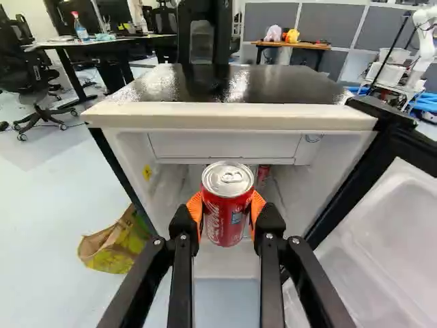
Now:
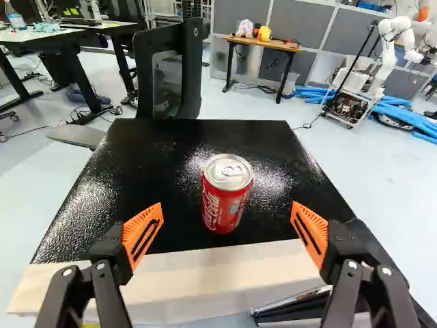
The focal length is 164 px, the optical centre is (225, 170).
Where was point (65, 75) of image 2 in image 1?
[117, 80]
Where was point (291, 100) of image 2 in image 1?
hidden
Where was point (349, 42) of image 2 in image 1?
[382, 38]
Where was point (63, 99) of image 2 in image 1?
hidden
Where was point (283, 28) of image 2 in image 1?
[312, 31]
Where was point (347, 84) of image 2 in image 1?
[381, 78]
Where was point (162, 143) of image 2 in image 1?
[195, 72]
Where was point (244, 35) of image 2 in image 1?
[272, 40]
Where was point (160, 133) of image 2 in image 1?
[194, 69]
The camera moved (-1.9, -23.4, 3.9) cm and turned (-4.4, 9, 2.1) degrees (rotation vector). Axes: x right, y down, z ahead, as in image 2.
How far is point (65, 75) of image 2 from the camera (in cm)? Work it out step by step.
In image 1: (117, 80)
Lens distortion: too large to triangulate
Depth ≈ 232.7 cm
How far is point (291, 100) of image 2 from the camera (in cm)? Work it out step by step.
In image 1: hidden, so can't triangulate
Depth ≈ 274.3 cm
